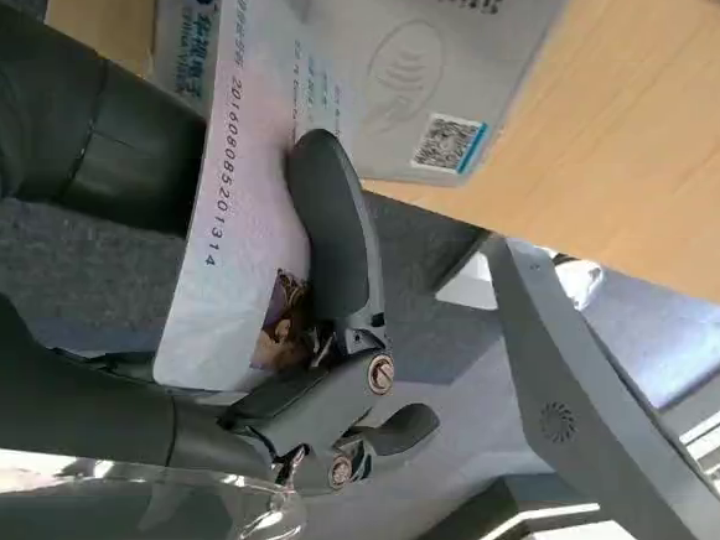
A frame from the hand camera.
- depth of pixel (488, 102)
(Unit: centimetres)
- Estimated at 18.8 cm.
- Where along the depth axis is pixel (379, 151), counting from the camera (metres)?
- 0.189 m or so.
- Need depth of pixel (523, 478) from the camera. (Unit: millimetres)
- Around 3144 mm.
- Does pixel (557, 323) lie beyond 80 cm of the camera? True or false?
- True.
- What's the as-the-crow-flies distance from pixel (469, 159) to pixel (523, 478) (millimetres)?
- About 3331 mm.
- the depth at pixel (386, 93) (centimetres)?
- About 17.3 cm from the camera.
